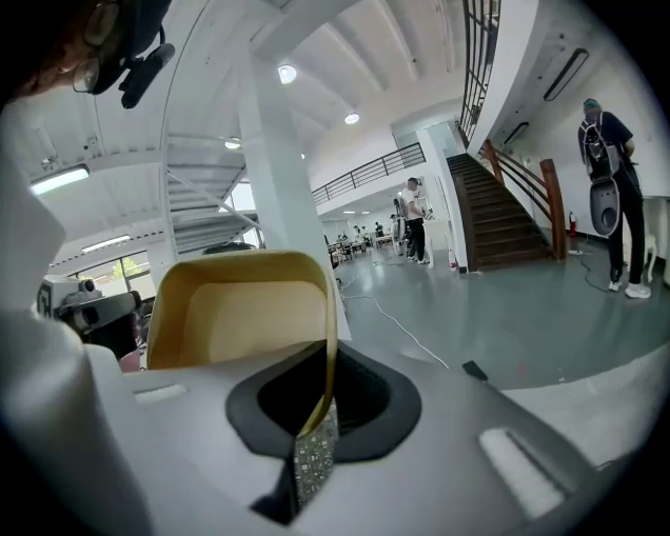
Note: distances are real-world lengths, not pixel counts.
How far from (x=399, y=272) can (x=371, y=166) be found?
515.6 cm

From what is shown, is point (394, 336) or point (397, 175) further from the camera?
point (397, 175)

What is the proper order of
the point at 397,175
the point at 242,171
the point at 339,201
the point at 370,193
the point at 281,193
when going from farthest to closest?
the point at 339,201, the point at 370,193, the point at 397,175, the point at 242,171, the point at 281,193

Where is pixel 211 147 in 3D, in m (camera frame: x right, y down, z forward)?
(-0.733, -0.716, 0.663)

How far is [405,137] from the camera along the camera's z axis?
5389 mm

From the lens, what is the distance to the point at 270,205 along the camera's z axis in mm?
712

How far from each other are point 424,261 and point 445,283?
3.919 feet

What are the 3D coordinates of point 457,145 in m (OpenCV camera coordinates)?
(4.543, -4.465, 4.161)

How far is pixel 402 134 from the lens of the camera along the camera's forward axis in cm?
545.9

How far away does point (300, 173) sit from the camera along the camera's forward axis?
2.642 ft

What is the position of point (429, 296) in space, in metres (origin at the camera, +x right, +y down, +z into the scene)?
(1.045, 0.317, 1.620)

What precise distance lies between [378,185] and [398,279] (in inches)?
195.65

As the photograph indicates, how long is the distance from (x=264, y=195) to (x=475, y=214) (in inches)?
131.61

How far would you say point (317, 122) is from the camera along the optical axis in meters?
5.18

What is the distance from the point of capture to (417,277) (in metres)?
2.27

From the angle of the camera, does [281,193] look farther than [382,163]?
No

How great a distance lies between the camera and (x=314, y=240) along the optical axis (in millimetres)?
834

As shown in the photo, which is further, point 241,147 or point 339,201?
point 339,201

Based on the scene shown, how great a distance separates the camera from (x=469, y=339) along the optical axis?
0.84 meters

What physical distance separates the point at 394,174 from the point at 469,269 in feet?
16.70

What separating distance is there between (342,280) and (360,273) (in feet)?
1.52

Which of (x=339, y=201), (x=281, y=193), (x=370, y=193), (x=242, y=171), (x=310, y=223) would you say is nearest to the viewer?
(x=281, y=193)

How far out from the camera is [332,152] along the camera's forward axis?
645.0cm
